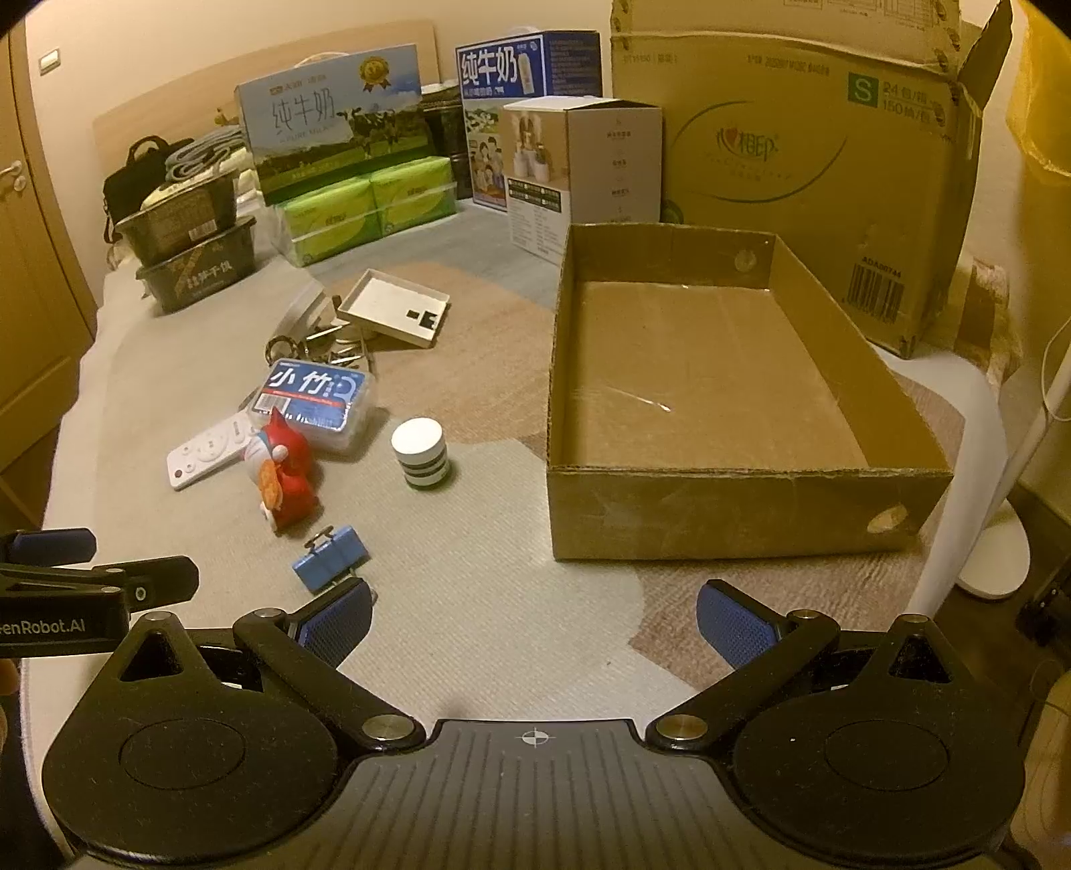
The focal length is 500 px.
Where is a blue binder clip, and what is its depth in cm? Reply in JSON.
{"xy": [332, 557], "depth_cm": 24.8}
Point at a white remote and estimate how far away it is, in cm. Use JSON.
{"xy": [205, 454], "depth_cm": 32.0}
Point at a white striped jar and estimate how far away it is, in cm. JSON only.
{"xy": [422, 454], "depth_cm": 27.9}
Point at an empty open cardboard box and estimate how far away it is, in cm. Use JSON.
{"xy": [723, 375], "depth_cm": 35.6}
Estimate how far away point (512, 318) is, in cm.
44.2
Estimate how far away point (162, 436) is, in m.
0.361
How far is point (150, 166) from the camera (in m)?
0.989
